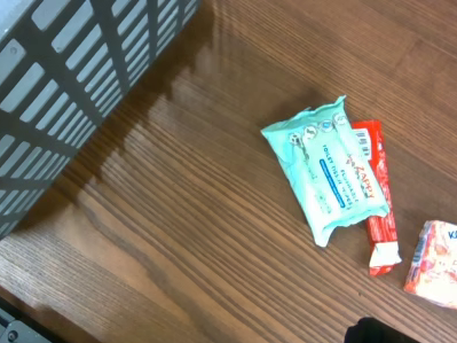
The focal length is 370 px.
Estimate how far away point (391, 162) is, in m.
0.372
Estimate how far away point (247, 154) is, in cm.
37.6
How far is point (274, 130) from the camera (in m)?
0.357
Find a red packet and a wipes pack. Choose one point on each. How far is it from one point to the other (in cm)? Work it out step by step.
Red packet: pixel (367, 130), depth ~ 36.8 cm
Wipes pack: pixel (327, 168), depth ~ 34.4 cm
Offset across the image ~ 6.4 cm
Depth offset = 36.8 - 34.4 = 2.4 cm
Straight-line distance = sqrt(offset across the image**2 + depth offset**2) = sqrt(6.4**2 + 2.4**2) = 6.8 cm
